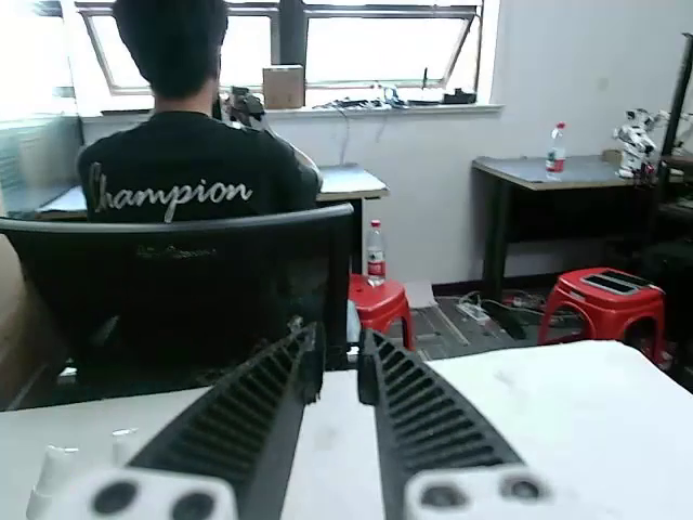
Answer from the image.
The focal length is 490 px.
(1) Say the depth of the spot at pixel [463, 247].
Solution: Approx. 97.5 in.
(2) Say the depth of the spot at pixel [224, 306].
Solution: Approx. 30.7 in.
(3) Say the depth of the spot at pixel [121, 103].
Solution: Approx. 83.7 in.
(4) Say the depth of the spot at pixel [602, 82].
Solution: Approx. 90.6 in.
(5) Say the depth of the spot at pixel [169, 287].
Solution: Approx. 29.4 in.
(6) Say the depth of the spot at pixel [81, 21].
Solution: Approx. 78.8 in.
